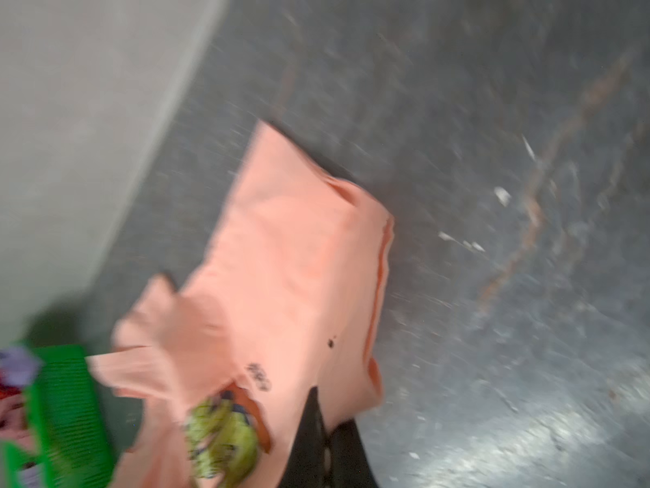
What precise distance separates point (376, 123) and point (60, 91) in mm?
395

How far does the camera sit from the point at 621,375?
16.7cm

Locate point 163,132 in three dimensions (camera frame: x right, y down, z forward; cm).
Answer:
(-25.0, -16.2, 42.9)

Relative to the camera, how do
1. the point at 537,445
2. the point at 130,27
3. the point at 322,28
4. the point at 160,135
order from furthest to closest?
the point at 160,135 > the point at 130,27 > the point at 322,28 > the point at 537,445

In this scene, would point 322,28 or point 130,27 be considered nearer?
point 322,28

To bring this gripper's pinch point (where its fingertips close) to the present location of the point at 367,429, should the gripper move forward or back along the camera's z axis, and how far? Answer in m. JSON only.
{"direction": "back", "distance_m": 0.021}

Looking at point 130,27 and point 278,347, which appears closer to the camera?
point 278,347

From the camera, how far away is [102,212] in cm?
49.8

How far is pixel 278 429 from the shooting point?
299 millimetres

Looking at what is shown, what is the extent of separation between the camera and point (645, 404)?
0.162 m

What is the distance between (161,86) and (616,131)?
50.4cm

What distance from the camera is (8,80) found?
0.315m

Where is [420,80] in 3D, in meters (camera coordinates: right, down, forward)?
(0.080, -0.128, 0.227)

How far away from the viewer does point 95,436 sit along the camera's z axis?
0.523 m

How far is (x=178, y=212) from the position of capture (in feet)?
1.347

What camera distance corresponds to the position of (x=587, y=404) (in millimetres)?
176

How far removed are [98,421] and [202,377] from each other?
42.3 centimetres

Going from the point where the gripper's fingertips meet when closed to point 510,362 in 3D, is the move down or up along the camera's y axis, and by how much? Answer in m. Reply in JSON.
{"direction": "down", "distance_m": 0.031}

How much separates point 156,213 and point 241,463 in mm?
353

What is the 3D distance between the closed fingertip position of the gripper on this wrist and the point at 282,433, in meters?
0.250

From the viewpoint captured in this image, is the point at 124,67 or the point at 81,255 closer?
the point at 124,67

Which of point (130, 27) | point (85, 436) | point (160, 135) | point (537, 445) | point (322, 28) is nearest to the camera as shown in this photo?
point (537, 445)

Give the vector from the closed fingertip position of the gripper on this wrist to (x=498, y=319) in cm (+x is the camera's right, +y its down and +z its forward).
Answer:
(12.9, 0.2, 10.7)

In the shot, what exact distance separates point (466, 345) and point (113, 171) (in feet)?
1.804

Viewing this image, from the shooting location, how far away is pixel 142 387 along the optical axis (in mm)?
382

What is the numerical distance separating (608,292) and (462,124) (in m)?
0.144

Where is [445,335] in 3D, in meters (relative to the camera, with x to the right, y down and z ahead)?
(0.098, 0.070, 0.221)
